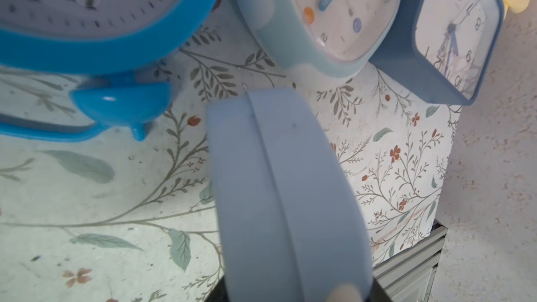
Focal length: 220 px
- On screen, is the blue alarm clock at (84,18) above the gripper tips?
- Yes
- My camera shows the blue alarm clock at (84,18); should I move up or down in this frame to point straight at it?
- Up
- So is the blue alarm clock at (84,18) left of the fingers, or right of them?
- Left
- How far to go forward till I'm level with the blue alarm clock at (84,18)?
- ~2 centimetres
